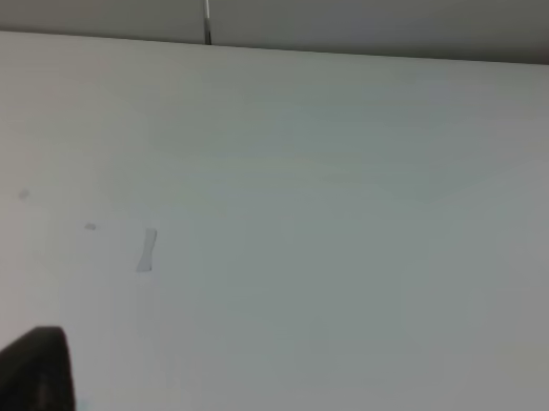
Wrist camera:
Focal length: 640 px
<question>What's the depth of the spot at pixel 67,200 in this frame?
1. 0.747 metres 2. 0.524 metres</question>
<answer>2</answer>
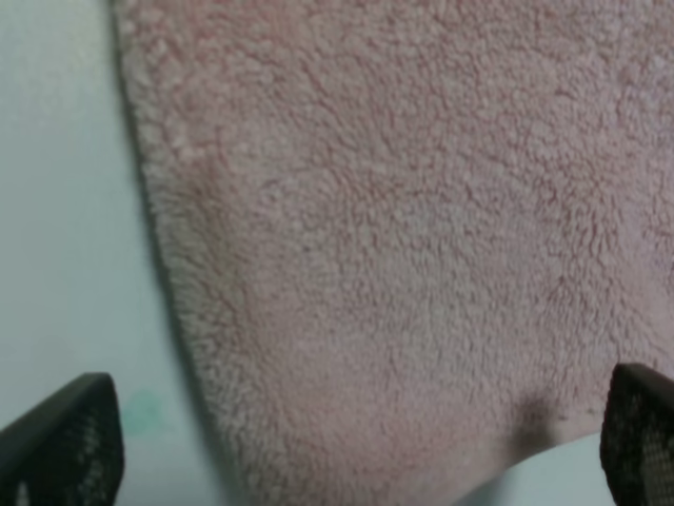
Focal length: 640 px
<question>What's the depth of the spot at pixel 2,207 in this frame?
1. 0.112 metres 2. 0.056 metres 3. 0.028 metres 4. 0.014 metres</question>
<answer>1</answer>
